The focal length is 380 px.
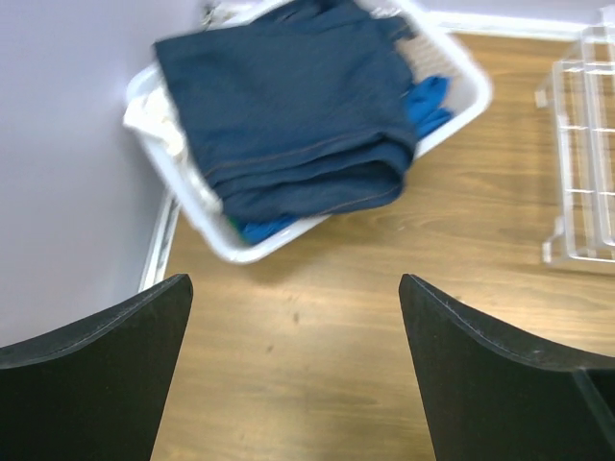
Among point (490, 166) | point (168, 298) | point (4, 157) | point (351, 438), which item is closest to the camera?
point (168, 298)

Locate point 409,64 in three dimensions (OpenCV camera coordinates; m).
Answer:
(0.114, -0.194, 0.426)

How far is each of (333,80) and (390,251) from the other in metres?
0.211

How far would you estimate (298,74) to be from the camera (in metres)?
0.404

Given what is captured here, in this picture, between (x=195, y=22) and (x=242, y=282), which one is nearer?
(x=242, y=282)

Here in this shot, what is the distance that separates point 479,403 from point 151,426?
3.64 inches

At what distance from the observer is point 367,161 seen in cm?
35.8

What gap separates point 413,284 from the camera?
0.133m

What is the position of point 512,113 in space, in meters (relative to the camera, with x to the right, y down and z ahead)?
(0.280, -0.168, 0.516)

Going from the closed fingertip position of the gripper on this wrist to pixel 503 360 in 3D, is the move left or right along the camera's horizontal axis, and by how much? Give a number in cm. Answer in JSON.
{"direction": "right", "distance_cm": 4.3}

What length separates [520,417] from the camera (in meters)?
0.065

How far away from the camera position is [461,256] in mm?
462

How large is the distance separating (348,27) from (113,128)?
0.907ft

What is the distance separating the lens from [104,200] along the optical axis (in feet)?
1.315

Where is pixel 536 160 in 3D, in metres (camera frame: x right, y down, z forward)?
(0.301, -0.099, 0.495)

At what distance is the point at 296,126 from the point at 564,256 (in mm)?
350

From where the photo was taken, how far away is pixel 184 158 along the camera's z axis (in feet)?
1.310

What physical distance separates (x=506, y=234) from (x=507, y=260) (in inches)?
1.31

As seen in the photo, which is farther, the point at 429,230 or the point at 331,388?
the point at 429,230

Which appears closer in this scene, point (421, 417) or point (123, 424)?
point (123, 424)

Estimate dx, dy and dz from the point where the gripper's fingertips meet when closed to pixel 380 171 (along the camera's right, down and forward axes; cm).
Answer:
(7.3, -8.0, 21.0)

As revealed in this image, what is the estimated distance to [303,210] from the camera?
35.2 cm

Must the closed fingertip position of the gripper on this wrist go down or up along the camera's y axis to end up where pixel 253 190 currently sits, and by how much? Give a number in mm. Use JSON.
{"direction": "up", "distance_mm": 62}

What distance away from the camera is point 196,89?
406 mm

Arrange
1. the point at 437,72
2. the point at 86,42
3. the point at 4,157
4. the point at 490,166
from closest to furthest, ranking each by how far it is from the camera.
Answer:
the point at 4,157 → the point at 86,42 → the point at 437,72 → the point at 490,166

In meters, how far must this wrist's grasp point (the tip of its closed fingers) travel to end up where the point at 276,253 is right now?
0.326

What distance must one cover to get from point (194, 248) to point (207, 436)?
22.0cm
